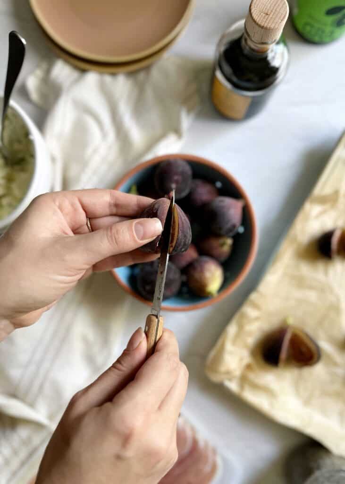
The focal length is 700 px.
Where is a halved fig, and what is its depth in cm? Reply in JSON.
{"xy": [290, 347], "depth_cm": 70.4}
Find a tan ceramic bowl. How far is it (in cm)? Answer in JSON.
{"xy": [240, 239], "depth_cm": 70.8}
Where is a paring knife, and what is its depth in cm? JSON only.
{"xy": [159, 288], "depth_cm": 55.0}
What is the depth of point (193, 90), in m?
0.740
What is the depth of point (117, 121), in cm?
74.1
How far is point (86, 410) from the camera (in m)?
0.548
